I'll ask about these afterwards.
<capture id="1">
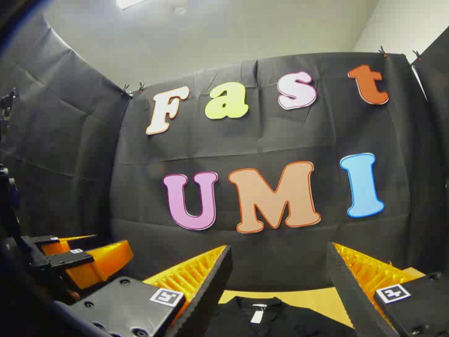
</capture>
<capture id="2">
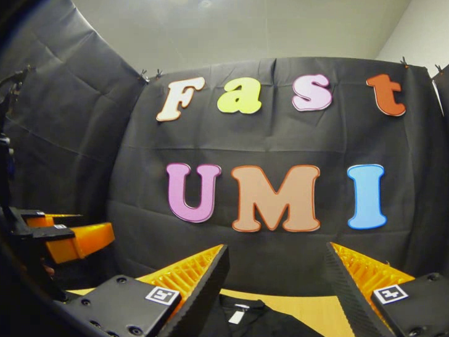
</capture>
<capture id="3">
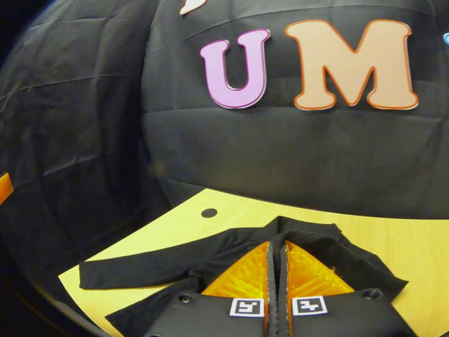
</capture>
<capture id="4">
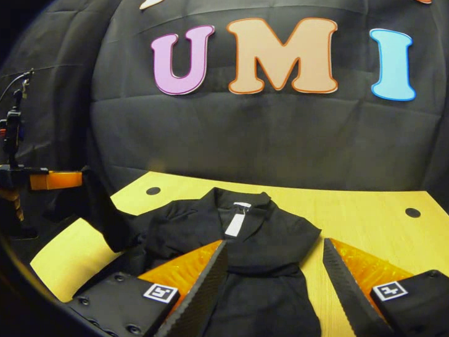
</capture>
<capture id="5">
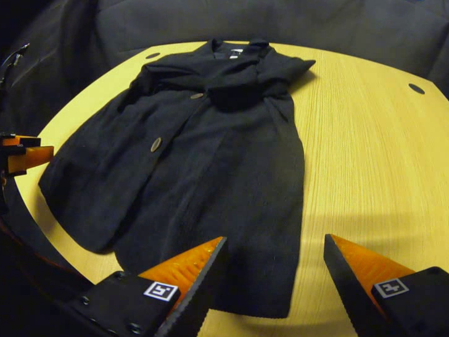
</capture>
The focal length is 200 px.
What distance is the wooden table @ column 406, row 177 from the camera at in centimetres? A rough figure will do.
19 centimetres
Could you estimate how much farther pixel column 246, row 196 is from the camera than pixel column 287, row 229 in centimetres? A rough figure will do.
3 centimetres
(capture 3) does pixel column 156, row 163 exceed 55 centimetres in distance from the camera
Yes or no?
yes
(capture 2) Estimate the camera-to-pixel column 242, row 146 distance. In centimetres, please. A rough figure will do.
90 centimetres
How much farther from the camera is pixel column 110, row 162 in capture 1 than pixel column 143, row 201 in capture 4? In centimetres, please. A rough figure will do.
55 centimetres
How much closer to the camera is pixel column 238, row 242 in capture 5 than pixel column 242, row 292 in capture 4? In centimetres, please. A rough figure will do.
10 centimetres
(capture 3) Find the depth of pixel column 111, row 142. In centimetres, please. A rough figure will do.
90 centimetres
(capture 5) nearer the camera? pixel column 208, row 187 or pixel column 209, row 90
pixel column 208, row 187
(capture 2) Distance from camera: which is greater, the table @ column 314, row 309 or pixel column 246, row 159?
pixel column 246, row 159
